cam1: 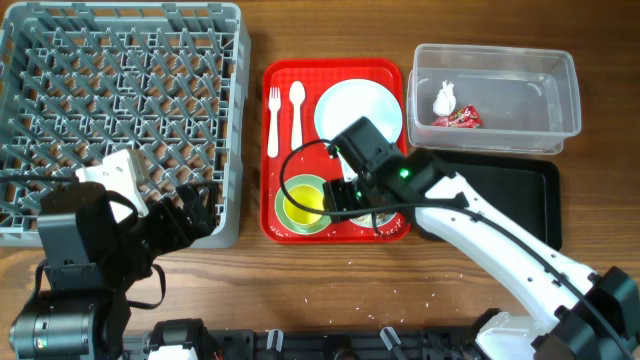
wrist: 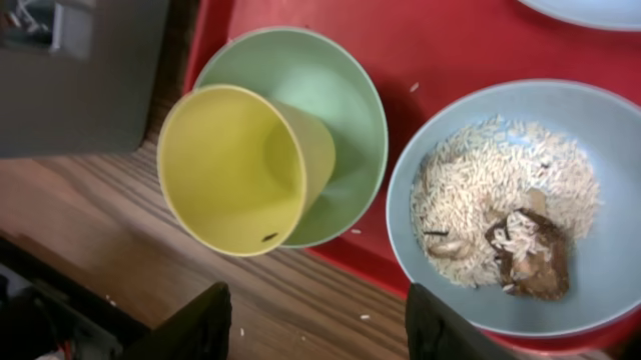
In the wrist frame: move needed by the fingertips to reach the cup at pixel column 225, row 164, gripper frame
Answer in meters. left by 0.051 meters, up by 0.004 meters, forward by 0.093 meters
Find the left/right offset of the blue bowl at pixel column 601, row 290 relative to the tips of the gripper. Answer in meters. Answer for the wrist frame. right by 0.134 meters
